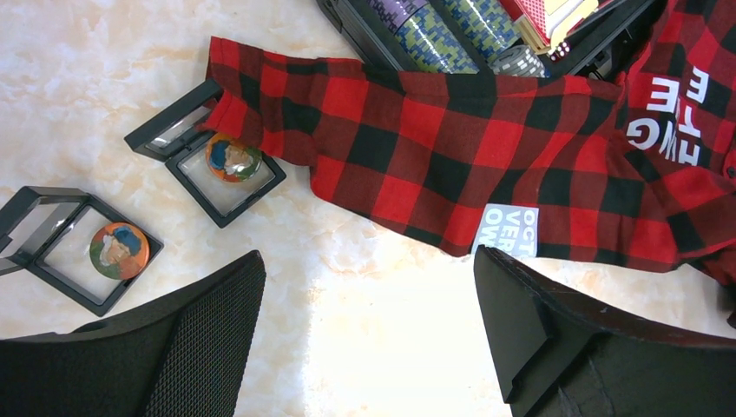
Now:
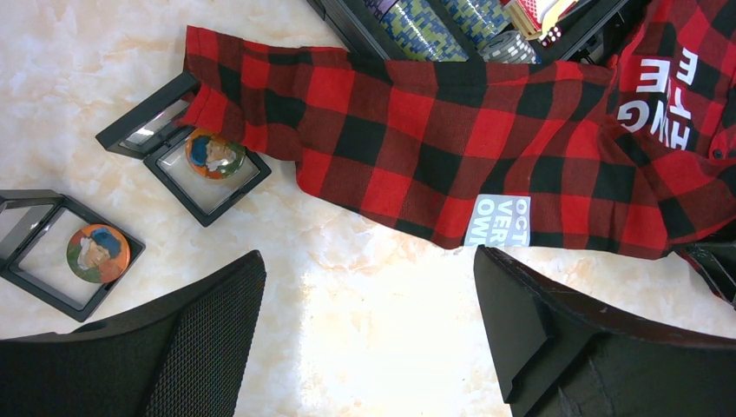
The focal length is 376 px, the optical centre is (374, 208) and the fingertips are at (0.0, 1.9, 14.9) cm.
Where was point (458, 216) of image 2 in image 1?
[467, 225]
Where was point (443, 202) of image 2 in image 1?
[451, 210]
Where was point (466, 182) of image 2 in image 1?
[475, 191]
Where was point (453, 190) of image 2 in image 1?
[462, 199]
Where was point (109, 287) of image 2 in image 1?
[128, 284]
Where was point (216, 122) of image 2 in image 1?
[236, 127]
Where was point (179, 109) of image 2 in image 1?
[201, 114]
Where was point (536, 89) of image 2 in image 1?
[545, 102]
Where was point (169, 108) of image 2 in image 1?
[192, 113]
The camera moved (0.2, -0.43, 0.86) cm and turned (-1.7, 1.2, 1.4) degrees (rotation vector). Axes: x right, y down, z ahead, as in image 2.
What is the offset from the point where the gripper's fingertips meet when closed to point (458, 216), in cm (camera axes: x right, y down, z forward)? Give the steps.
Same point in image 1: (467, 225)
Lens distortion: small
With the camera's turn undone = (467, 225) rotated by (1.7, -1.2, -1.4) degrees = (459, 212)
Disparity in y = 212 - 216 = -4 px, too small to triangulate
Depth ≈ 32.7 cm
Right of the camera = (x - centre x) × depth / focal length = (458 - 374) × 32.7 / 376 = 7.3 cm
Down from the camera = (y - centre y) × depth / focal length = (216 - 208) × 32.7 / 376 = 0.7 cm
Offset = (right, down, depth) - fingertips = (7.3, 0.7, 32.7) - (0.0, 1.9, 14.9) = (7.3, -1.2, 17.8) cm
Would the fingertips close on that exact spot? no
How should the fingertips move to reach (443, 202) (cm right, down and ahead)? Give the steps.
Same point in image 1: (451, 210)
Lens distortion: small
With the camera's turn undone = (451, 210) rotated by (1.7, -1.2, -1.4) degrees = (443, 197)
Disparity in y = 197 - 202 = -5 px, too small to triangulate
Depth ≈ 32.3 cm
Right of the camera = (x - centre x) × depth / focal length = (443 - 374) × 32.3 / 376 = 5.9 cm
Down from the camera = (y - centre y) × depth / focal length = (202 - 208) × 32.3 / 376 = -0.5 cm
Offset = (right, down, depth) - fingertips = (5.9, -0.5, 32.3) - (0.0, 1.9, 14.9) = (5.9, -2.4, 17.4) cm
Would the fingertips close on that exact spot? no
